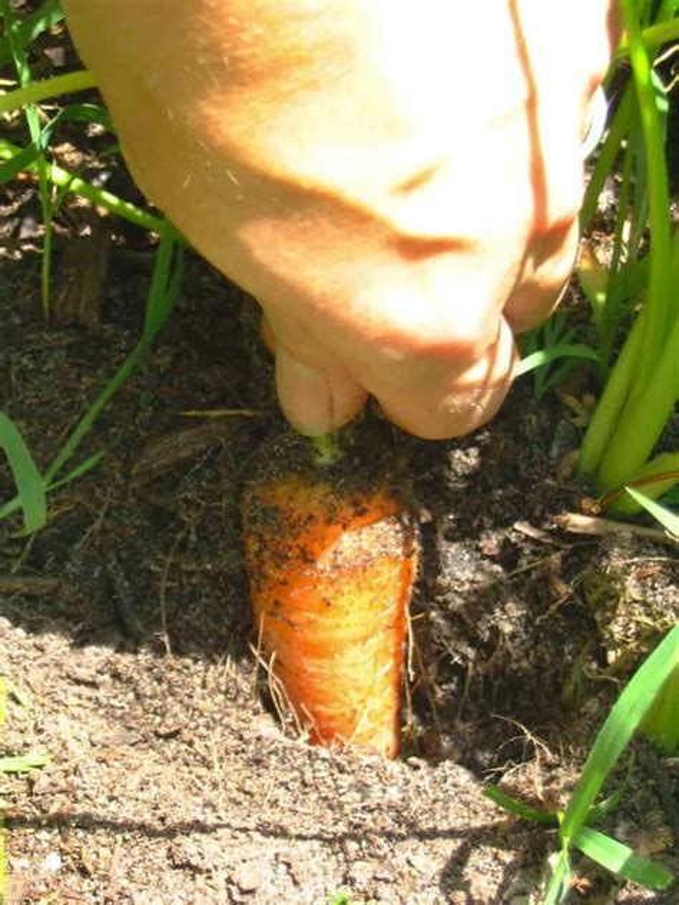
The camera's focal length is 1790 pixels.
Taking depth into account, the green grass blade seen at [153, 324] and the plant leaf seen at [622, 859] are 16.6 cm apart.
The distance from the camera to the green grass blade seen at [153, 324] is 42.8 cm.
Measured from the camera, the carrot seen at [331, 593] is 44.0 cm away.
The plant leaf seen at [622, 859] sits 35.5 cm from the camera.
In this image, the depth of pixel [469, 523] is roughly 44.1 cm.
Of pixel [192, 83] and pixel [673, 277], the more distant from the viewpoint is pixel [673, 277].
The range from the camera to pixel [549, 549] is 43.2 cm.
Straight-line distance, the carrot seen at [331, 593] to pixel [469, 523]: 3.8 cm.
